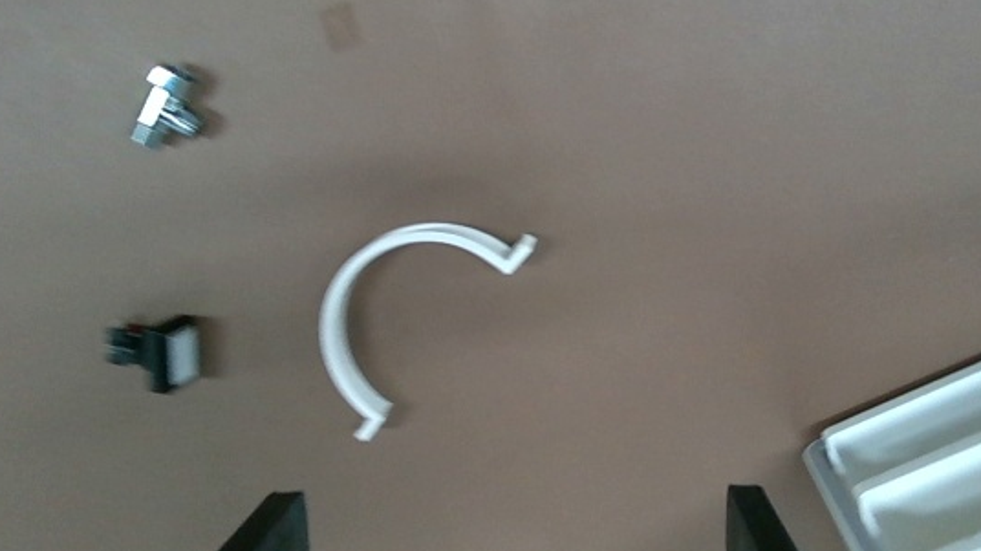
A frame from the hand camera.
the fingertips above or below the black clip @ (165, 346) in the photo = below
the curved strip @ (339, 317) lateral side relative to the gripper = left
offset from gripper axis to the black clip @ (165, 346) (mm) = left by 276; down by 47
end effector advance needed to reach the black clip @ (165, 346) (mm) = 335
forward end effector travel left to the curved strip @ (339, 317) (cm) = 35.2
